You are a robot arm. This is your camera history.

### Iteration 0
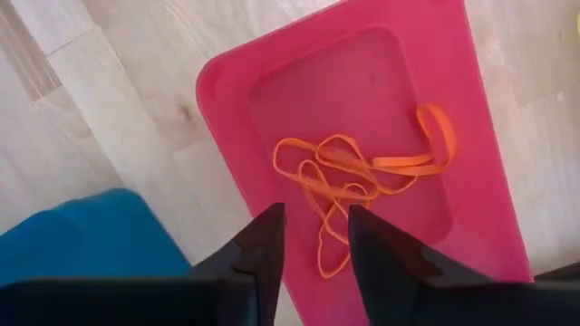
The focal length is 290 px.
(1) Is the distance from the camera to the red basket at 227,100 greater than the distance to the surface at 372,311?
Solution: Yes.
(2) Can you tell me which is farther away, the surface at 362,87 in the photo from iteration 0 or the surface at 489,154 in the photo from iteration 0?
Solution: The surface at 362,87 in the photo from iteration 0, I'd say.
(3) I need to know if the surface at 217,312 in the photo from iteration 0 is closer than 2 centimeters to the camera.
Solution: No.

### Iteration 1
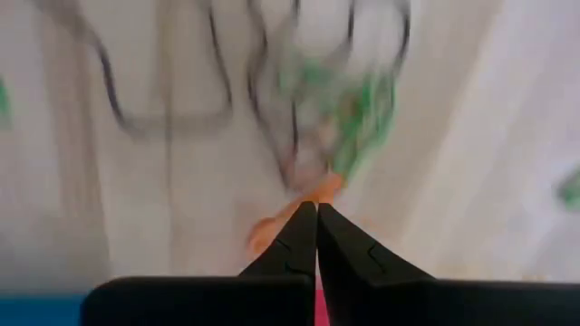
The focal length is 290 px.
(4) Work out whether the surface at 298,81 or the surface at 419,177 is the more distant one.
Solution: The surface at 419,177 sits farther back.
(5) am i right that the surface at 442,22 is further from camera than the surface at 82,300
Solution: No.
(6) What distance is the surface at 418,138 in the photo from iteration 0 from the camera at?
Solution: 20.4 centimeters, roughly.
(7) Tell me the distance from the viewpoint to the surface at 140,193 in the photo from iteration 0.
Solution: Its depth is about 22.7 centimeters.
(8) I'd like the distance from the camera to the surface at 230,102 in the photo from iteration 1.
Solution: The camera is 18.6 centimeters from the surface at 230,102 in the photo from iteration 1.
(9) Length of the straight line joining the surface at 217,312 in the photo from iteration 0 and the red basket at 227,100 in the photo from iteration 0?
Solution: The distance is about 16.0 centimeters.
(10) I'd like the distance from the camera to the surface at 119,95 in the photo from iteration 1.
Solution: Close to 17.8 centimeters.
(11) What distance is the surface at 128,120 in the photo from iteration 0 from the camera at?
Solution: It's roughly 21.3 centimeters from the lens.
